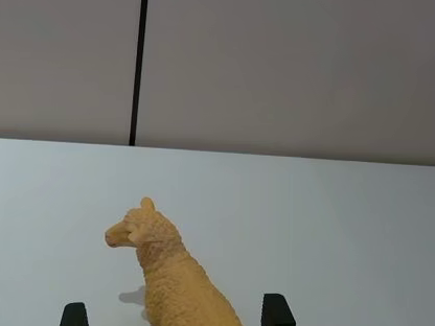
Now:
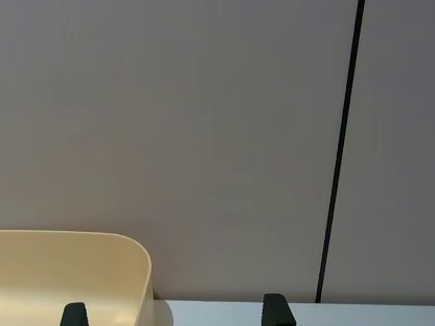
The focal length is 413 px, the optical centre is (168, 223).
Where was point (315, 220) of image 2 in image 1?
[123, 22]
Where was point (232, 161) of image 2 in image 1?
out of view
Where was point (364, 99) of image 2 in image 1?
out of view
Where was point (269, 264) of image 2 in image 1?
[69, 88]
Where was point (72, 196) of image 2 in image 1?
out of view
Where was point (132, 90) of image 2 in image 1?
out of view
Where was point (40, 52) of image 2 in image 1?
out of view
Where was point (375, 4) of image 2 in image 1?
out of view
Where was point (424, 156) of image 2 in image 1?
out of view
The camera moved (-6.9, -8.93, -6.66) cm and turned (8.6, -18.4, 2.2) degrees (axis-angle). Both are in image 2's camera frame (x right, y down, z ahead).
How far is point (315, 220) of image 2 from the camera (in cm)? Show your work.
Match in image 1: (123, 22)
Lens distortion: small
Corrected for the turn = (123, 22) rotated by (-8.6, 18.4, -2.2) degrees = (250, 91)
Shift in y = 91 - 220 = -129 px
Pixels from centre = 91 - 223 = -132 px
Depth = (focal length * move down - pixels from centre * move ahead) / shift = (413 * (-8.93) - (-132) * (-6.66)) / (-129) = (-3688.09 - 879.12) / (-129) = -4567.21 / (-129) = 35.4 cm
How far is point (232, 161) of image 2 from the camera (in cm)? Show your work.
Match in image 1: out of view, so can't triangulate
Estimated depth ≈ 32.6 cm
